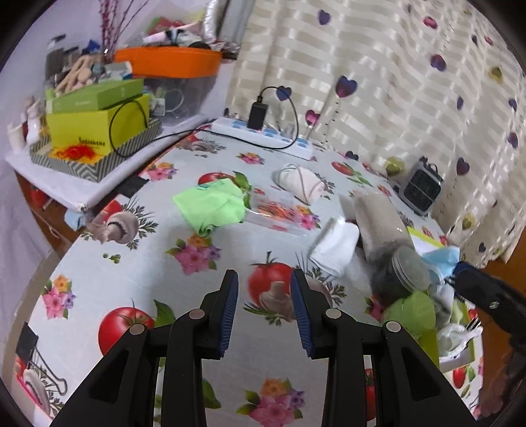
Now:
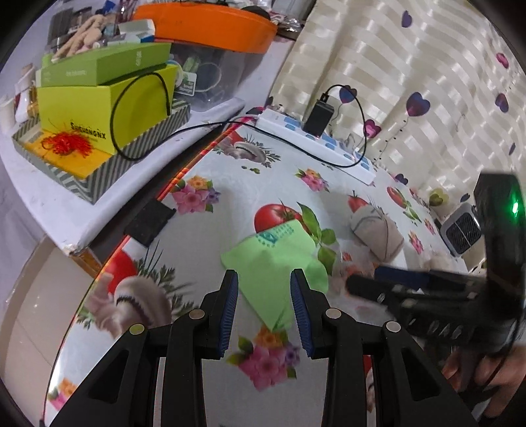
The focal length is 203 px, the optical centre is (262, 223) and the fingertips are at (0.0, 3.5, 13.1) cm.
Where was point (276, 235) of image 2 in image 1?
[209, 185]
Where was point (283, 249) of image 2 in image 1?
[212, 191]
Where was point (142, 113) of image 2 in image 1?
[128, 128]
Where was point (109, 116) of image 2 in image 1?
[108, 128]
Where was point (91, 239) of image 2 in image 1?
[96, 203]
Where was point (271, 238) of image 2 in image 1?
[205, 186]
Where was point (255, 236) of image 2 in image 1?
[196, 186]
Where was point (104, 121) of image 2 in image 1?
[103, 133]
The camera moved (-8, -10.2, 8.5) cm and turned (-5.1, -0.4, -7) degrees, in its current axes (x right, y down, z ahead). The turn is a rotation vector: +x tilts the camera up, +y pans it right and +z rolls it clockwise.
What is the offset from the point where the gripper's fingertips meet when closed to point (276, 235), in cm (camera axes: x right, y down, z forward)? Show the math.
Match in image 1: (209, 185)
Lens distortion: small
Corrected for the turn = (209, 185) rotated by (5.1, 0.4, 7) degrees = (216, 160)
Parallax in y = 160 - 235 = -75 px
Pixels from centre = 160 - 223 = -63 px
Depth = (focal length × move down - pixels from centre × move ahead) / parallax = (203 × (-10.2) - (-63) × 8.5) / (-75) = (-2070.6 - (-535.5)) / (-75) = -1535.1 / (-75) = 20.5 cm
Right of the camera = (x - centre x) × depth / focal length = (276 - 262) × 20.5 / 203 = 1.4 cm
Down from the camera = (y - centre y) × depth / focal length = (235 - 223) × 20.5 / 203 = 1.2 cm
Offset = (right, down, depth) - fingertips = (1.4, 1.2, 20.5) - (0.0, 3.5, 13.1) = (1.4, -2.3, 7.4) cm
If I closed now, would that point be between the fingertips? no
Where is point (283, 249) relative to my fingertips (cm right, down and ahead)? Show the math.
Match in image 1: (212, 191)
Lens distortion: small
Corrected for the turn = (212, 191) rotated by (5.1, 0.4, 7) degrees = (218, 166)
Parallax in y = 166 - 249 = -83 px
Pixels from centre = 166 - 223 = -57 px
Depth = (focal length × move down - pixels from centre × move ahead) / parallax = (203 × (-10.2) - (-57) × 8.5) / (-83) = (-2070.6 - (-484.5)) / (-83) = -1586.1 / (-83) = 19.1 cm
Right of the camera = (x - centre x) × depth / focal length = (283 - 262) × 19.1 / 203 = 2.0 cm
Down from the camera = (y - centre y) × depth / focal length = (249 - 223) × 19.1 / 203 = 2.4 cm
Offset = (right, down, depth) - fingertips = (2.0, 2.4, 19.1) - (0.0, 3.5, 13.1) = (2.0, -1.1, 6.0) cm
If I closed now, would that point be between the fingertips? no
